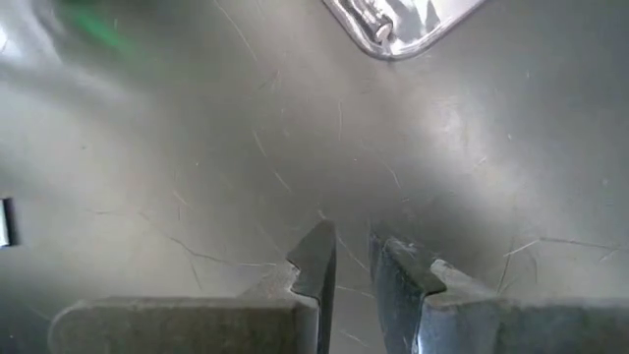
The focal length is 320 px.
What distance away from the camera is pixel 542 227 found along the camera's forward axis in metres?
0.145

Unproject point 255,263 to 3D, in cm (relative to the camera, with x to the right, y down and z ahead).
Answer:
(-3.8, 5.1, 19.3)

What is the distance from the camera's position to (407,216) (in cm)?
16.5

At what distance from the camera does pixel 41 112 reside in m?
0.270

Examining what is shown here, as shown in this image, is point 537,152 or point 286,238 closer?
point 537,152

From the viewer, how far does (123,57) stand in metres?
0.243

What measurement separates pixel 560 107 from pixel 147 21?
27.0 cm

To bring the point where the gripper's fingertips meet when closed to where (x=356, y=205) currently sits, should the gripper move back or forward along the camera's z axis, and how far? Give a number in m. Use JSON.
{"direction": "forward", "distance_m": 0.066}

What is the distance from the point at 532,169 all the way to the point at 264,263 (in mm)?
149

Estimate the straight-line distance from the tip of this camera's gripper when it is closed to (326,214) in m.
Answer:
0.071

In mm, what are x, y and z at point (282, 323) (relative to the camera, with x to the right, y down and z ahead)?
(-4, 15, 34)

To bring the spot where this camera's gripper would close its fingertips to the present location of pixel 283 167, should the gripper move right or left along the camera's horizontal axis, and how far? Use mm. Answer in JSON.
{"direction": "left", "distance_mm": 31}

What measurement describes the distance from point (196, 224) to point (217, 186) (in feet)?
0.099

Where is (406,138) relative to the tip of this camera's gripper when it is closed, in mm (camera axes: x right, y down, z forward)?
(36, -40, 59)

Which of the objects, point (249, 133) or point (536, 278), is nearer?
point (536, 278)

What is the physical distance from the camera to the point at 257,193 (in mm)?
196

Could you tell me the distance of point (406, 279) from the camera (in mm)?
66

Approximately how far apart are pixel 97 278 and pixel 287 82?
0.204 metres

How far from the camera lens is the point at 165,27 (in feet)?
0.757

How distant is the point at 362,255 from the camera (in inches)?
6.76

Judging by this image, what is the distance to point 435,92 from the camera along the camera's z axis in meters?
0.164

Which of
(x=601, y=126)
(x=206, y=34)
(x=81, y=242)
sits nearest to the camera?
(x=601, y=126)

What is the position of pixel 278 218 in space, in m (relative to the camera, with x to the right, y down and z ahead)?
(-0.023, 0.024, 0.190)

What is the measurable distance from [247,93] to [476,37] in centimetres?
13.3

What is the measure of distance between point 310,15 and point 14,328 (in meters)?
0.345

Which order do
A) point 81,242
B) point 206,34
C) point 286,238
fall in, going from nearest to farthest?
1. point 286,238
2. point 206,34
3. point 81,242
